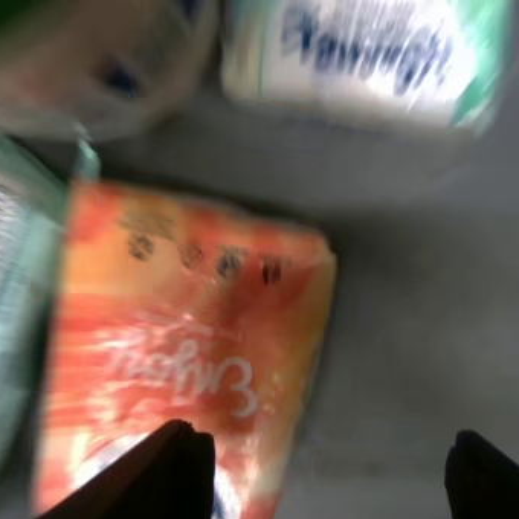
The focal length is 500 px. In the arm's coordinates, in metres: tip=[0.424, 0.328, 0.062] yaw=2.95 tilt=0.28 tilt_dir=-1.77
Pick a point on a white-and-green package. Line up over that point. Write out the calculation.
White-and-green package: pixel (362, 54)
Going straight down, the gripper lands at: (321, 375)
Offset right in the picture ~ 0.008 m
Offset up in the picture ~ 0.075 m
Picture right, in the arm's axes = (cos(yaw), sin(yaw)) = (cos(2.95), sin(2.95)) = (-0.982, 0.190)
Picture up, in the arm's axes = (-sin(yaw), cos(yaw)) = (-0.190, -0.982)
Move = offset right * picture right + offset up * picture up = 0.008 * (-0.982, 0.190) + 0.075 * (-0.190, -0.982) = (-0.022, -0.072) m
New position = tip + move = (0.424, 0.328) + (-0.022, -0.072) = (0.402, 0.256) m
Distance to move = sqrt((-0.022)**2 + (-0.072)**2) = 0.075 m
Lined up to begin with (within 0.02 m)? 0.075 >= 0.02, so no
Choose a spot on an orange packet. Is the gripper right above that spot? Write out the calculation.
Orange packet: pixel (188, 351)
Going straight down, the gripper lands at: (321, 375)
Offset right in the picture ~ -0.030 m
Offset up in the picture ~ 0.014 m
Picture right, in the arm's axes = (cos(yaw), sin(yaw)) = (cos(2.95), sin(2.95)) = (-0.982, 0.190)
Picture up, in the arm's axes = (-sin(yaw), cos(yaw)) = (-0.190, -0.982)
Move = offset right * picture right + offset up * picture up = -0.030 * (-0.982, 0.190) + 0.014 * (-0.190, -0.982) = (0.027, -0.019) m
New position = tip + move = (0.424, 0.328) + (0.027, -0.019) = (0.451, 0.309) m
Distance to move = sqrt(0.027**2 + (-0.019)**2) = 0.033 m
Lined up (within 0.02 m)? 0.033 >= 0.02, so no
